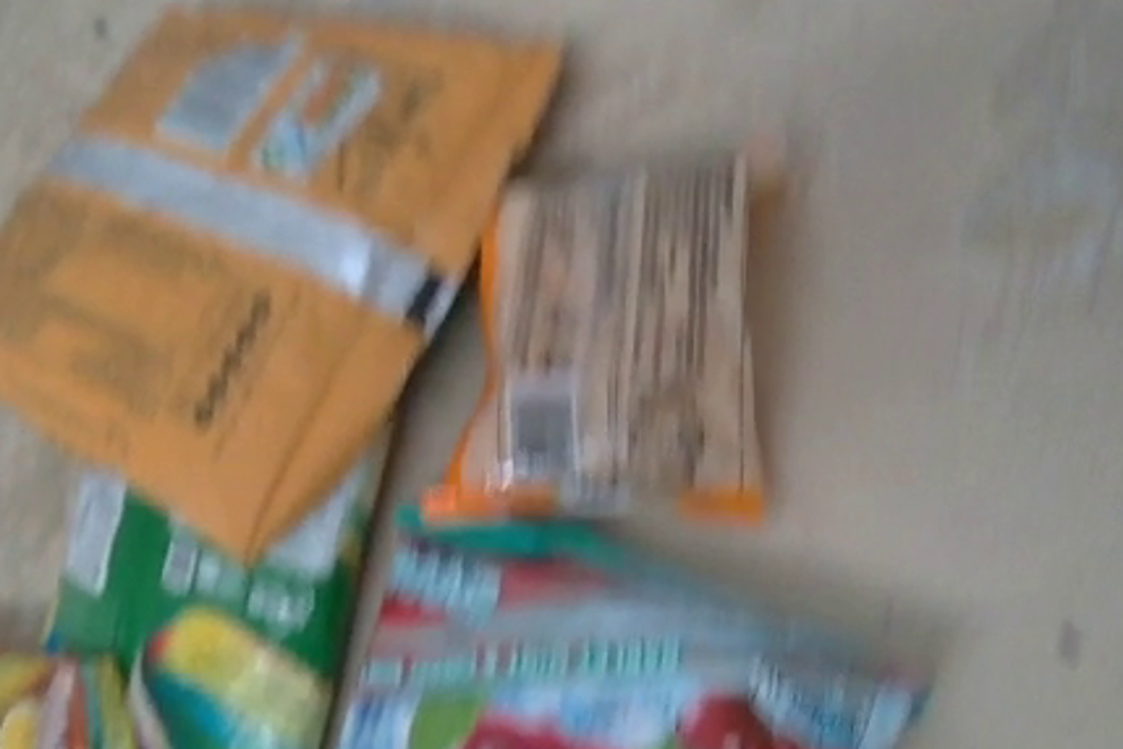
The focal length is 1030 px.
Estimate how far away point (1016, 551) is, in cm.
19.7
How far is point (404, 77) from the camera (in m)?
0.274
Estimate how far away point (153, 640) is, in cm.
29.1
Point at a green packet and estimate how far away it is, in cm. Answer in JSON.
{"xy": [226, 648], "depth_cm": 27.5}
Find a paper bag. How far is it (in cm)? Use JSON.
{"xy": [202, 302], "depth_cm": 26.5}
